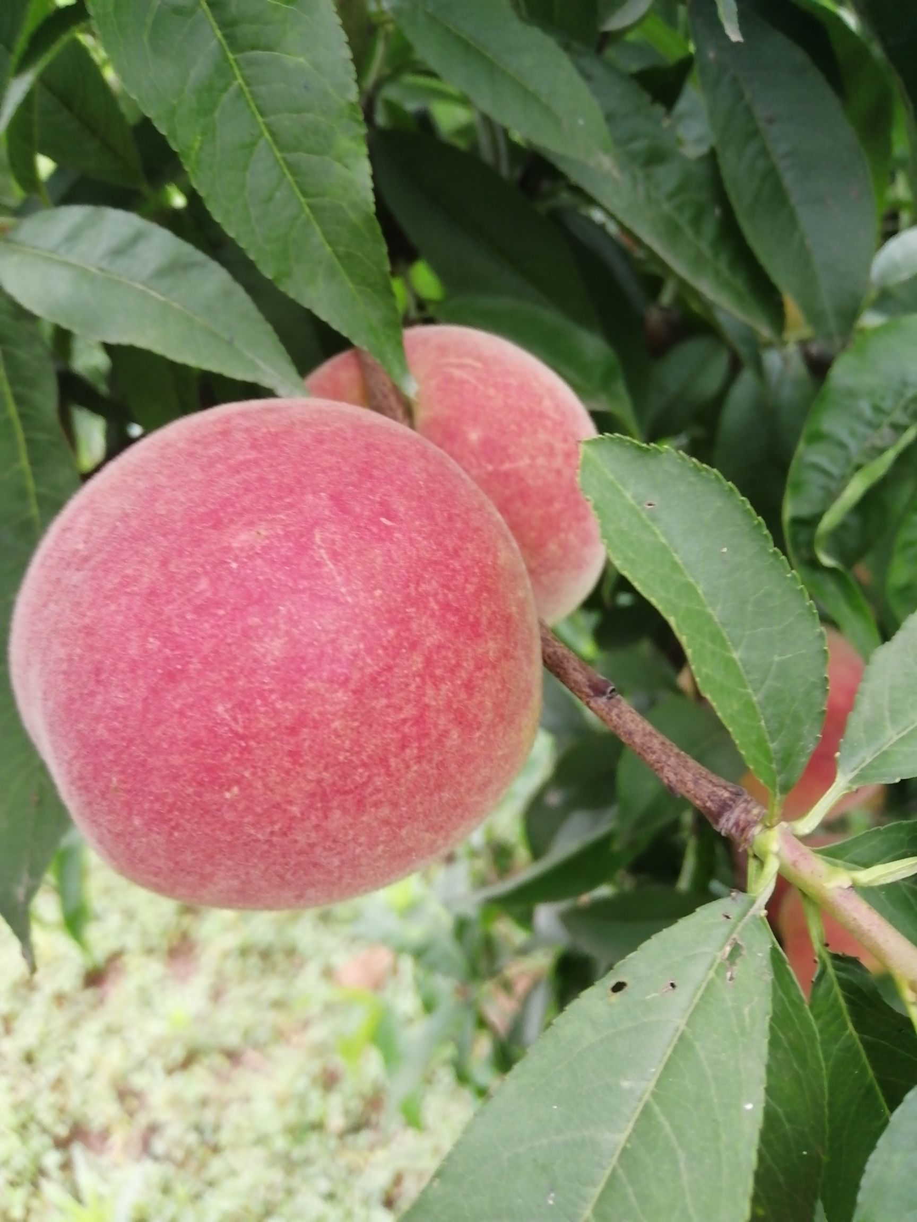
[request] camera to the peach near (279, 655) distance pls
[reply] 217 millimetres.
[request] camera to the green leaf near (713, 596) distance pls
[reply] 224 millimetres.
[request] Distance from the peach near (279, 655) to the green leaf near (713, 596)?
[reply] 68 millimetres.
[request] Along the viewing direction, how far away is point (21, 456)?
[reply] 278 millimetres.
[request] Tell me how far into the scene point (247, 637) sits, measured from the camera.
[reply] 218 millimetres.
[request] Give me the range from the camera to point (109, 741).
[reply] 222 millimetres.
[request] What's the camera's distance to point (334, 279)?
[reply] 243 millimetres.
